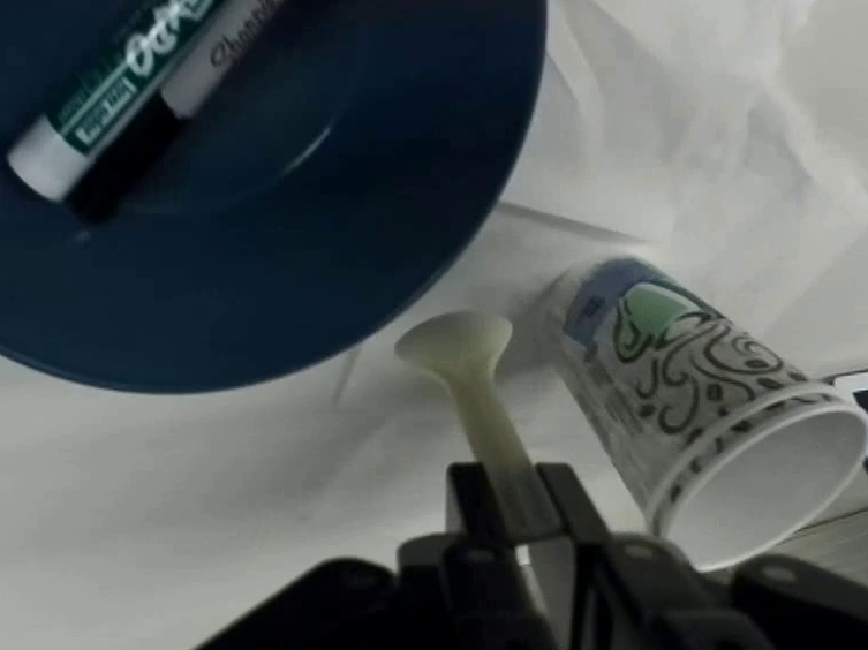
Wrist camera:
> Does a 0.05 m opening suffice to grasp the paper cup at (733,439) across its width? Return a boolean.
false
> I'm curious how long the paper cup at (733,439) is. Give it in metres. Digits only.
0.135
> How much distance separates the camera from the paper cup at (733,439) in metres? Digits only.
0.289
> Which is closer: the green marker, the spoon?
spoon
